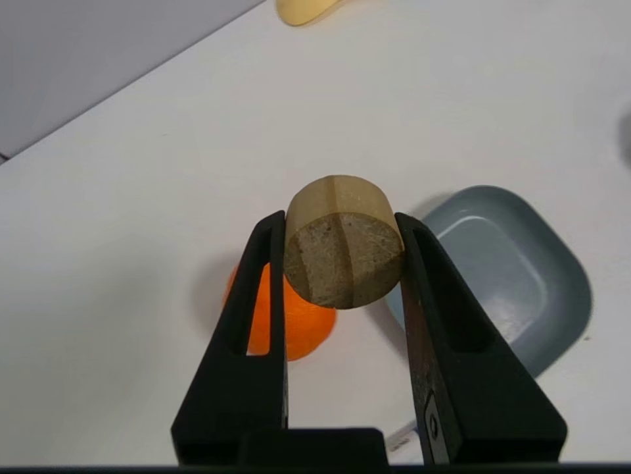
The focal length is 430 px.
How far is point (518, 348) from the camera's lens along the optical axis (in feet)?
1.019

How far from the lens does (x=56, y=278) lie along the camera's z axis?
308mm

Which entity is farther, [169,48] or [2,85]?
[169,48]

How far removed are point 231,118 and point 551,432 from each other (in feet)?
1.075

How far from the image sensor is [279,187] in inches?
13.21

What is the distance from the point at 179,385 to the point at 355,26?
329mm

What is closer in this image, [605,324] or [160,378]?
[160,378]

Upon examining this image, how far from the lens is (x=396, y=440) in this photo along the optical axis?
0.290 m

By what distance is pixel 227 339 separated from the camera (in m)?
0.080

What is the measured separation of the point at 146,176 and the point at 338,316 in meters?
0.186

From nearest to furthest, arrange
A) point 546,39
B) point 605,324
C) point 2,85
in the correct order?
point 2,85
point 605,324
point 546,39

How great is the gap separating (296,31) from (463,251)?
0.235 metres

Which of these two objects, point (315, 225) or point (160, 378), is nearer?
point (315, 225)

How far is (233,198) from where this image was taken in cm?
33.1

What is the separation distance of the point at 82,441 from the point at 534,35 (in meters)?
0.491

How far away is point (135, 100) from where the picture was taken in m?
0.345

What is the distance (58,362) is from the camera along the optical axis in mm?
294

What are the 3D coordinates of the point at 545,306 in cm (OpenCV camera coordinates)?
(17.2, 5.2, 32.0)

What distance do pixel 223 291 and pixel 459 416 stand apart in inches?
10.42

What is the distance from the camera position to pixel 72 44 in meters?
0.276

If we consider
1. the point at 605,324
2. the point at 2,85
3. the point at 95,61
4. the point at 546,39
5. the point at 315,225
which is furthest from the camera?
the point at 546,39

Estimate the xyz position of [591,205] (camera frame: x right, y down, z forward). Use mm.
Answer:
(224, -26, 349)

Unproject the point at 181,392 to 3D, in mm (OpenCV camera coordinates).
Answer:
(-95, 110, 295)
